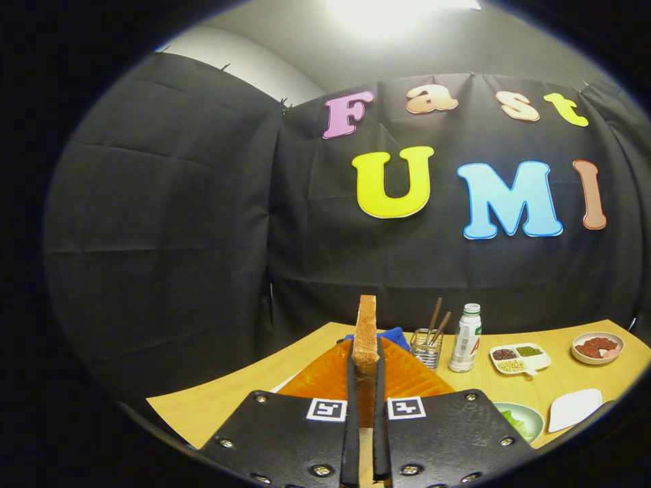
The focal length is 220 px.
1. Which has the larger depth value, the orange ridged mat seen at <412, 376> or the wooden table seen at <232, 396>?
wooden table
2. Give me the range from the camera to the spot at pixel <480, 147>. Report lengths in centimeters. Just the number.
57.7
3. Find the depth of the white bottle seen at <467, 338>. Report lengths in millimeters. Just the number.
366
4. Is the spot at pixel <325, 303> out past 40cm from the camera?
Yes
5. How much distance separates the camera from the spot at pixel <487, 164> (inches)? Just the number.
22.2
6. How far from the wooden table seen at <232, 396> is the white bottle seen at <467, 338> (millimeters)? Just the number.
534
